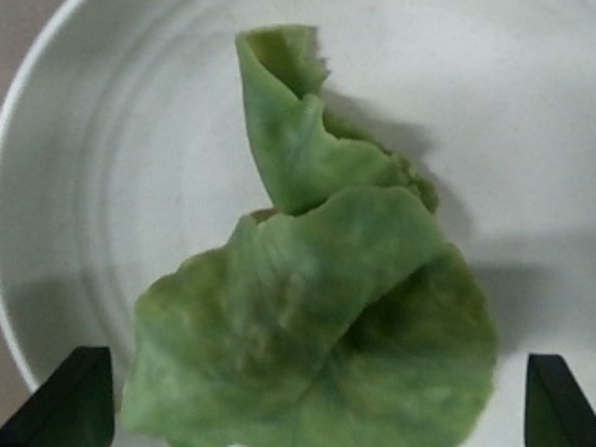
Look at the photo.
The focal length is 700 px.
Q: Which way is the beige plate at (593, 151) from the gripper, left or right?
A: right
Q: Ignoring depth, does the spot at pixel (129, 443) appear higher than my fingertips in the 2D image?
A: no
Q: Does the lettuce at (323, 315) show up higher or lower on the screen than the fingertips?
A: higher
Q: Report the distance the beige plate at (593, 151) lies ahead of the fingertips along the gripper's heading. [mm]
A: 12
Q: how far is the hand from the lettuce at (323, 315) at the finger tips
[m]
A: 0.016
